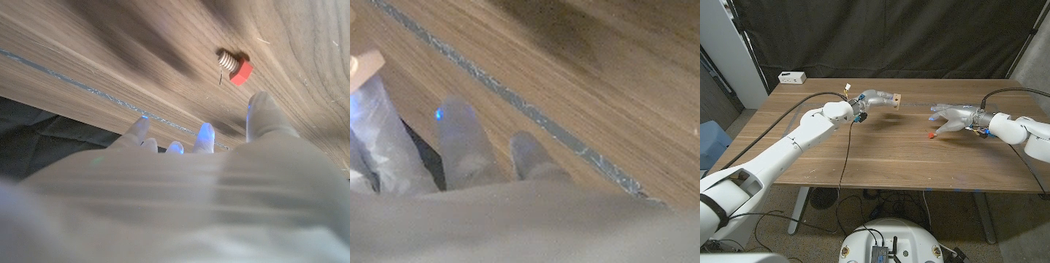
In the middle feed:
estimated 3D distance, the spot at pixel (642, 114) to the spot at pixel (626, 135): 2.3 centimeters
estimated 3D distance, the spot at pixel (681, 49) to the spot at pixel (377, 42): 38.0 centimeters
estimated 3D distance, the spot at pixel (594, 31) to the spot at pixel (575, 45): 1.8 centimeters
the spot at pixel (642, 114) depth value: 24.6 centimeters
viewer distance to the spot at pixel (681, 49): 20.5 centimeters
